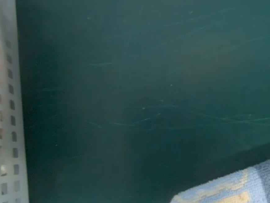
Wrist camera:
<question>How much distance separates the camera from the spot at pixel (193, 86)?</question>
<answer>6.0 inches.</answer>
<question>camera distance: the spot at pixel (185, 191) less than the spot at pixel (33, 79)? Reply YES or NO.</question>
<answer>YES.</answer>
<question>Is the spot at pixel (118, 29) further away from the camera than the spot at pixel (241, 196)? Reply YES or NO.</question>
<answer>YES.</answer>
